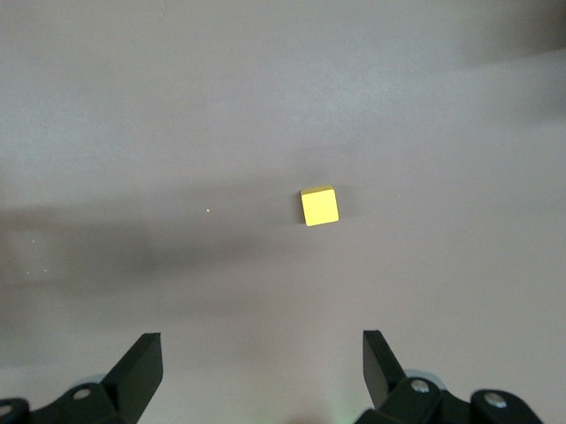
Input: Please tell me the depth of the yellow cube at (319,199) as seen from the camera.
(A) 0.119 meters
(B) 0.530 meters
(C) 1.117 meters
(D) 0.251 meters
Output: B
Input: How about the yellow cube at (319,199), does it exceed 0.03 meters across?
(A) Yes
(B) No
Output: A
